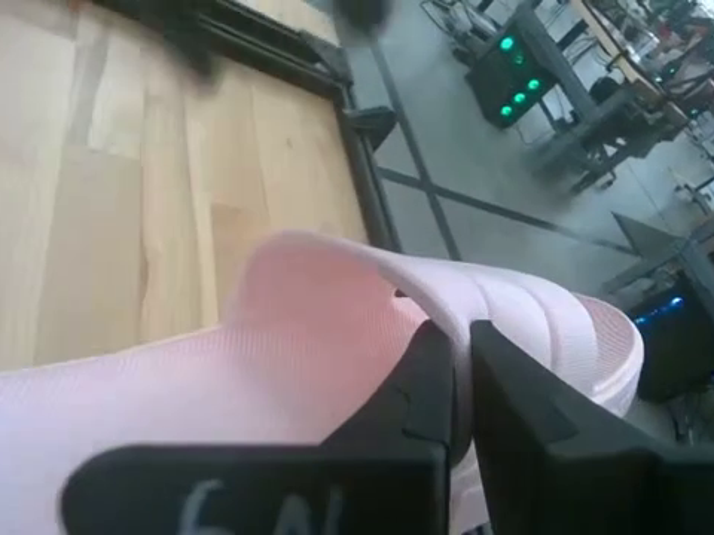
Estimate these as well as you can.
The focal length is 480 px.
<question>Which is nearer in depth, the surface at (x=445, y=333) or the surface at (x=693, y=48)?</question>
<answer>The surface at (x=445, y=333)</answer>
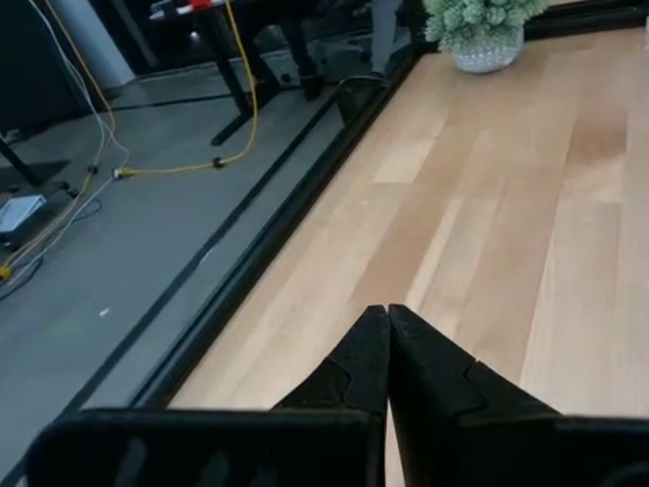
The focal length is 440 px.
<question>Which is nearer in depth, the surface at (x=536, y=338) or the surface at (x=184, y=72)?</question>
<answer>The surface at (x=536, y=338)</answer>
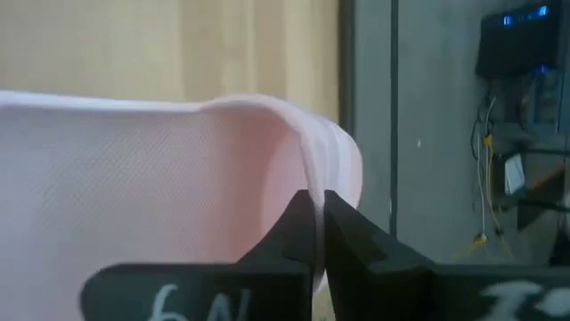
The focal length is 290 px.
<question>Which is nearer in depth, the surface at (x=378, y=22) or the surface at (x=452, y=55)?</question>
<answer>The surface at (x=378, y=22)</answer>
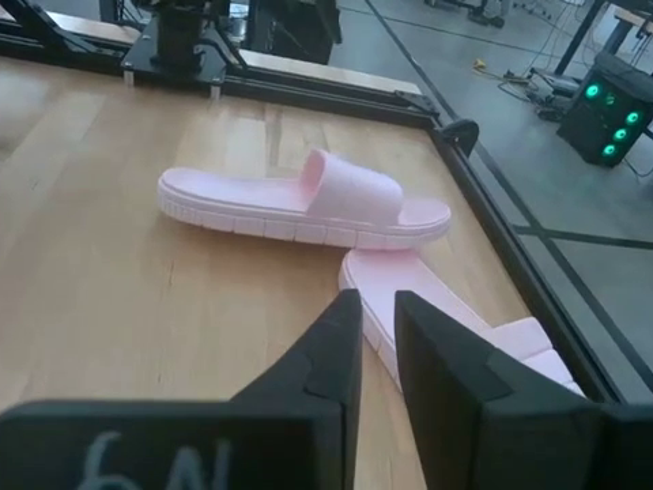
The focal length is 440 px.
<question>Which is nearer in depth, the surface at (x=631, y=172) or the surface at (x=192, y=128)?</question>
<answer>The surface at (x=192, y=128)</answer>
